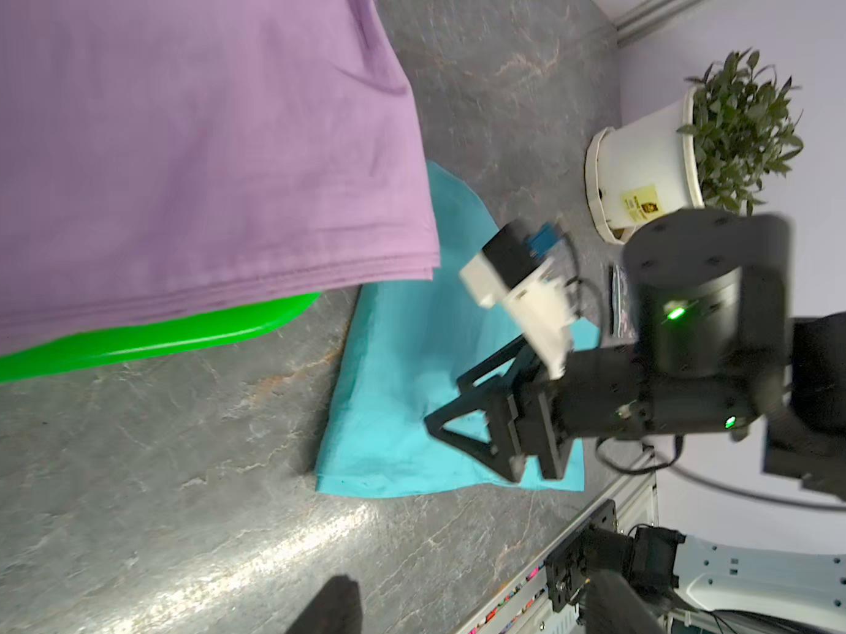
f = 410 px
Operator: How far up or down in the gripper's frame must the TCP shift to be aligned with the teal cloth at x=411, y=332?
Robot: It's 4 cm down in the gripper's frame.
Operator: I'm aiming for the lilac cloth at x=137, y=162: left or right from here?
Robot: I'd say left.
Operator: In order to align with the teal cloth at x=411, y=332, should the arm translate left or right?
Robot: Left, judging by the image.
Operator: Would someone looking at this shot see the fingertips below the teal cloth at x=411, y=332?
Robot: Yes.
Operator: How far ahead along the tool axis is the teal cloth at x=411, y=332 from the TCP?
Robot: 25 cm in the pointing direction.
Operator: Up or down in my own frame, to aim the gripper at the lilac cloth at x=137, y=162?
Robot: It's up in the gripper's frame.
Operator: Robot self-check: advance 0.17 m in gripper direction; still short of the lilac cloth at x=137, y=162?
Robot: No.
